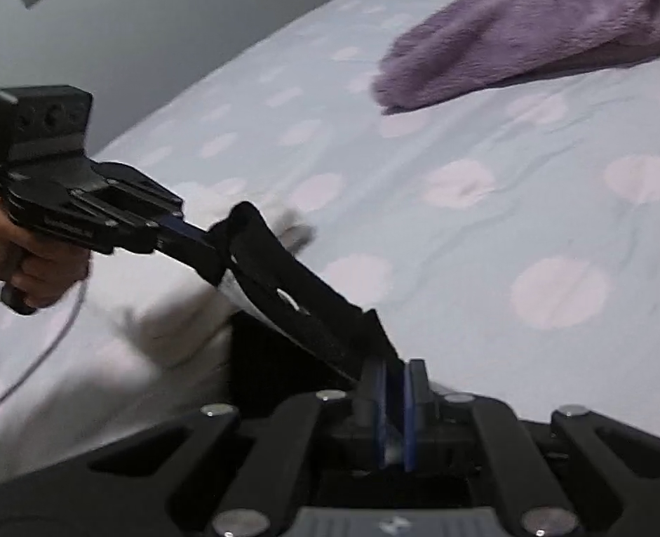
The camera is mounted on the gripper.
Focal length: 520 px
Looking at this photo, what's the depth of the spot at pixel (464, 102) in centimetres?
63.2 cm

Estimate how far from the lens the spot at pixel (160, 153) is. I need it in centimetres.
100.5 cm

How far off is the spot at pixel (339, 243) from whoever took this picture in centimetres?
52.4 cm

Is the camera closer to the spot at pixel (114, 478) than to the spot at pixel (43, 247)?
yes

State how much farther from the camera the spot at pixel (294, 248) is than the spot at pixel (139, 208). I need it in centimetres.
18.1 cm

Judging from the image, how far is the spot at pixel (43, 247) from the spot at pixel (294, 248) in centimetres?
26.5 cm

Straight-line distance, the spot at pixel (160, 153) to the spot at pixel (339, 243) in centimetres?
62.9 cm

